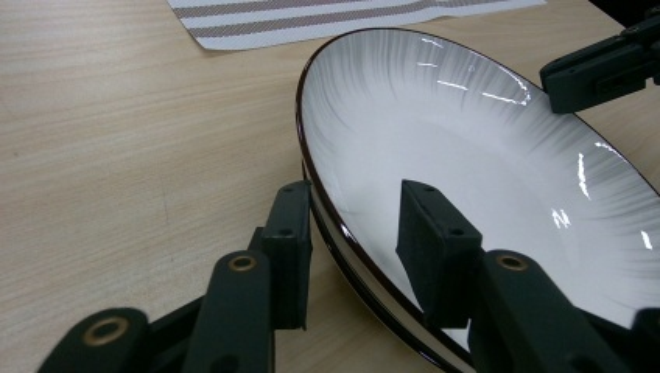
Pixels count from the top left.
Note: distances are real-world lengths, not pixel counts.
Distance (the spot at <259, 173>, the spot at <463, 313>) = 0.11 metres
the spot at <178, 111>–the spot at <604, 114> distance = 0.35 metres
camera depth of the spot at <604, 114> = 0.30 metres
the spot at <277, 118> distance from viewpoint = 0.19 metres
